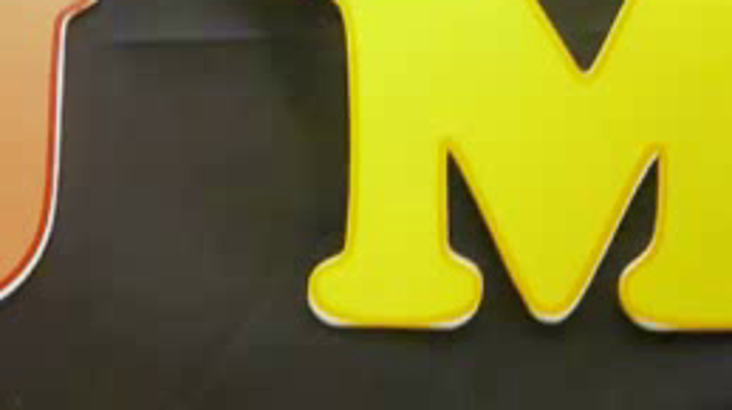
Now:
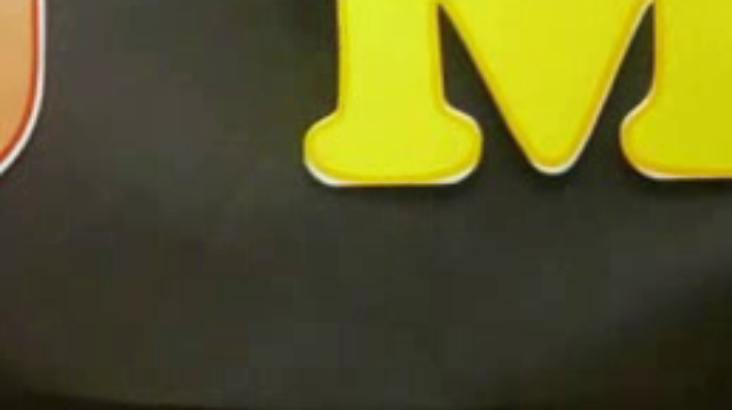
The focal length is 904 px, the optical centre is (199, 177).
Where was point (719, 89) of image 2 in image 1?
[717, 244]
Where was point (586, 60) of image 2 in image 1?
[589, 212]
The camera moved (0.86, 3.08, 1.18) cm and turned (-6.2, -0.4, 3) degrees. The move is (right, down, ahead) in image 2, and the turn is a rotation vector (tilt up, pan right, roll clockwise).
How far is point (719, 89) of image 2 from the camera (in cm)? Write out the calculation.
Match in image 1: (717, 244)
Lens distortion: too large to triangulate
Estimated depth ~ 43.9 cm
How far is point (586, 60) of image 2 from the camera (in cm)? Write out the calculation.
Match in image 1: (589, 212)
Lens distortion: too large to triangulate
Estimated depth ~ 45.2 cm
